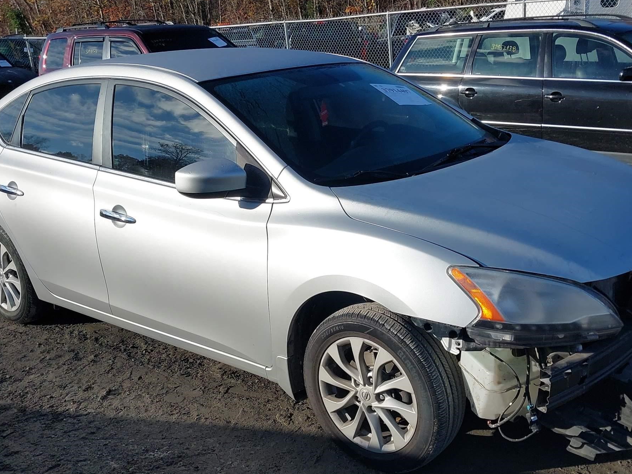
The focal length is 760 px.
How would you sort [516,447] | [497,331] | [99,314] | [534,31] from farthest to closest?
[534,31]
[99,314]
[516,447]
[497,331]

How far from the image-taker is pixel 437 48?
939 cm

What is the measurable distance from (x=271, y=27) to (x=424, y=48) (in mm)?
8235

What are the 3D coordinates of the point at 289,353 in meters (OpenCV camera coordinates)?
(-0.12, 0.54, 3.53)

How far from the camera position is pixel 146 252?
400 cm

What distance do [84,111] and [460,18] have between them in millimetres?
13725

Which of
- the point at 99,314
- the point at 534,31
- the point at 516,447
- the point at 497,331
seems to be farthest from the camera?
the point at 534,31

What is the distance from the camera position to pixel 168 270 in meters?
3.91

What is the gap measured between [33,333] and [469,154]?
3.25m

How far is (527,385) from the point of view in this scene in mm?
2941

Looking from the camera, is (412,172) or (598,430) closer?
(598,430)

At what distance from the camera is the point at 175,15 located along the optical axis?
25486 mm

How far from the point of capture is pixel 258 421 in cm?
392

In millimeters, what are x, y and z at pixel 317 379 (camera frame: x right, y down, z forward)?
(8, 655, 3447)

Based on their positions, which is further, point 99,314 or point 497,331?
point 99,314

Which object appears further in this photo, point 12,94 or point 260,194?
point 12,94

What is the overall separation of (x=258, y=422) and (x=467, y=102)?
19.8 feet

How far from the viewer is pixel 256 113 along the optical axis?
3843 mm

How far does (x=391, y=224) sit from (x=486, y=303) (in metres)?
0.56

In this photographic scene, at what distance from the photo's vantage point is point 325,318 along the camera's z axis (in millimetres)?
3536

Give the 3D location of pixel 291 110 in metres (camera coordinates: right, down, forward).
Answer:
(-0.13, -0.65, 3.96)

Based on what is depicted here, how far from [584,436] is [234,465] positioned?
62.5 inches

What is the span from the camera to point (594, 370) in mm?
2976
